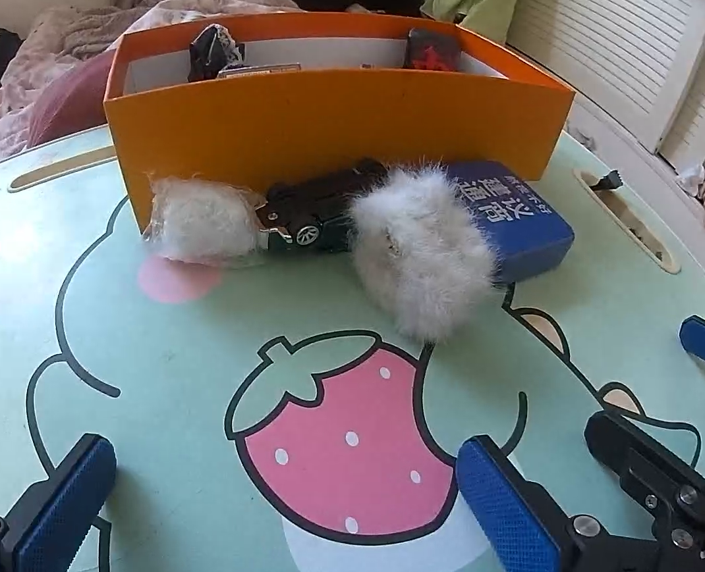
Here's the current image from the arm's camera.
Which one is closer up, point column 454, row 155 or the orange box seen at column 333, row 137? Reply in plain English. Of point column 454, row 155 and the orange box seen at column 333, row 137, nearest the camera position is the orange box seen at column 333, row 137.
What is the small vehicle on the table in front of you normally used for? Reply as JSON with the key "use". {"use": "playing with or displaying as a model"}
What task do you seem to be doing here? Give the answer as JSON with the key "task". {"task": "picking up small items from the table, perhaps to put them in the open box"}
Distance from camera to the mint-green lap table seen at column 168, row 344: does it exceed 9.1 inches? no
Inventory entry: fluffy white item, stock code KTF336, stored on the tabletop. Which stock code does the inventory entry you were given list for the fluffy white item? KTF336
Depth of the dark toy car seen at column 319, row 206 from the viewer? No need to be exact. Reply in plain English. The dark toy car seen at column 319, row 206 is at a depth of 6 inches.
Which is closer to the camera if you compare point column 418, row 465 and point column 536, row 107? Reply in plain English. For point column 418, row 465 versus point column 536, row 107, closer to the camera is point column 418, row 465.
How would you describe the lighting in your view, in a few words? Soft indoor daylight, fairly even
